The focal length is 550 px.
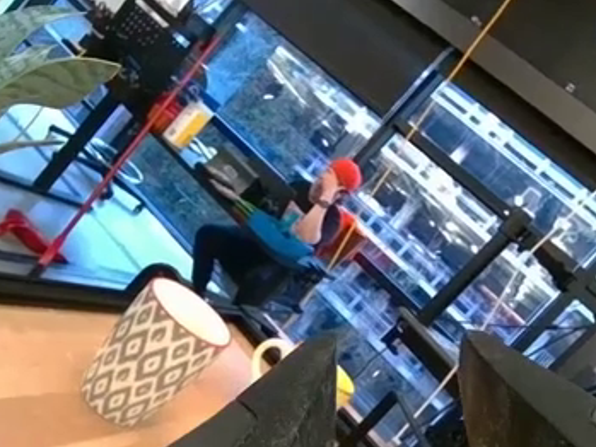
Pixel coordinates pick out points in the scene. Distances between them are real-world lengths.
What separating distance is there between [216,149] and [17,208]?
840 mm

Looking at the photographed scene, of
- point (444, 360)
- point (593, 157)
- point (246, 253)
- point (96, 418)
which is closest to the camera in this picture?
point (96, 418)

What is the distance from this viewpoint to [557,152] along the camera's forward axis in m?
3.06

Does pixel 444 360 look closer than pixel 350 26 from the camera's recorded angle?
Yes

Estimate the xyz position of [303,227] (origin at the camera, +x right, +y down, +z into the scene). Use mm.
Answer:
(29, 21, 2433)

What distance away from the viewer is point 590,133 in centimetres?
292.5

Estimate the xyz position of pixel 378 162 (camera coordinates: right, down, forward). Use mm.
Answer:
(504, -372, 3421)

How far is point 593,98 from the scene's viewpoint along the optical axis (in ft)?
9.64

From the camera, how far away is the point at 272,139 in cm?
363.9

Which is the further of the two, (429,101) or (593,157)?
(429,101)

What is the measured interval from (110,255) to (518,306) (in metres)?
2.14

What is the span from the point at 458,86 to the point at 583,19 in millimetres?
756

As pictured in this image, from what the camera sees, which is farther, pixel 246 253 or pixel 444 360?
pixel 246 253

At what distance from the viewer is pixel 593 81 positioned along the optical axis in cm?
294.7

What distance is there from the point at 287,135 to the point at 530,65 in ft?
4.96

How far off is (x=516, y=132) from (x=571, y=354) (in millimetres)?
2376

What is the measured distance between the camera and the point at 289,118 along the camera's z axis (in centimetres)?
361.2

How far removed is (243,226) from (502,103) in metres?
1.90

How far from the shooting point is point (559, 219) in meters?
3.03

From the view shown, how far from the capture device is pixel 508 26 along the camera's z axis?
3.13 m

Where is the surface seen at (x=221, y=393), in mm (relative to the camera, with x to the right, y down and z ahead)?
(-86, 194, 630)

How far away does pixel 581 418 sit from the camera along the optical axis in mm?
64

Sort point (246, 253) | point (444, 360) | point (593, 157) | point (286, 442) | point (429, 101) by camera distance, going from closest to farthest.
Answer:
1. point (286, 442)
2. point (444, 360)
3. point (246, 253)
4. point (593, 157)
5. point (429, 101)
